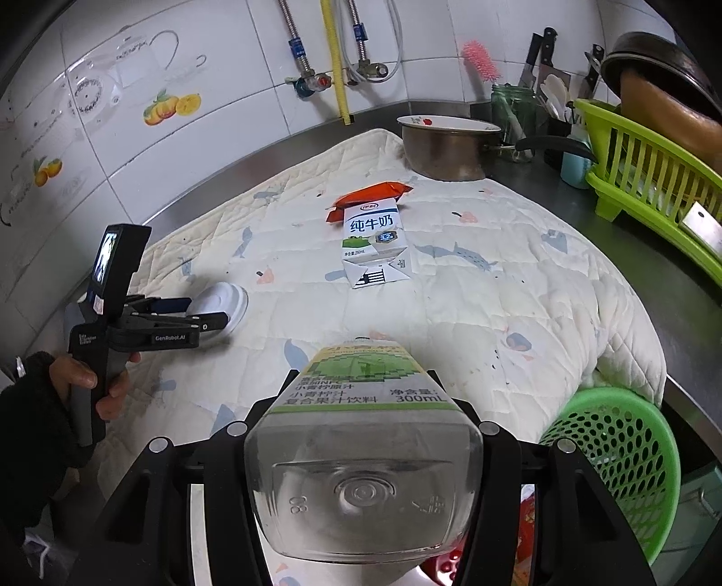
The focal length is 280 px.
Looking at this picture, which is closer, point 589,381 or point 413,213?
point 589,381

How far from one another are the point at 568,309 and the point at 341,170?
456 millimetres

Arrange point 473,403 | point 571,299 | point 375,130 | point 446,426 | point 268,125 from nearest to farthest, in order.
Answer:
point 446,426
point 473,403
point 571,299
point 268,125
point 375,130

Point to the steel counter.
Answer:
(677,289)

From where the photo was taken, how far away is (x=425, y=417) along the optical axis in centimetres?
7.4

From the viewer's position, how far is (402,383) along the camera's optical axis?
92mm

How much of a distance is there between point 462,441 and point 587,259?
31.1 centimetres

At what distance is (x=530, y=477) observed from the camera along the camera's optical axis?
0.06 metres

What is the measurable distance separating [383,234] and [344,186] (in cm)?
25.6

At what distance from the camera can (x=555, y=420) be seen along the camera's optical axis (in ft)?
0.56

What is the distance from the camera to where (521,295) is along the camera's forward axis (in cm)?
23.5

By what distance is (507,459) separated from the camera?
63 mm

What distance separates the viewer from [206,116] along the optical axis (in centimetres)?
32.8

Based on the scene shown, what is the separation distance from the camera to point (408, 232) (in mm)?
334

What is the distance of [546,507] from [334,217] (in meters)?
0.38

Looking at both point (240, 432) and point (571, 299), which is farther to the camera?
point (571, 299)

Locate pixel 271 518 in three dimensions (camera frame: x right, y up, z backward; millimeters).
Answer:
(-24, -57, -56)

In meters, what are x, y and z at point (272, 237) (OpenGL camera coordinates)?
(-0.134, 0.106, -0.402)
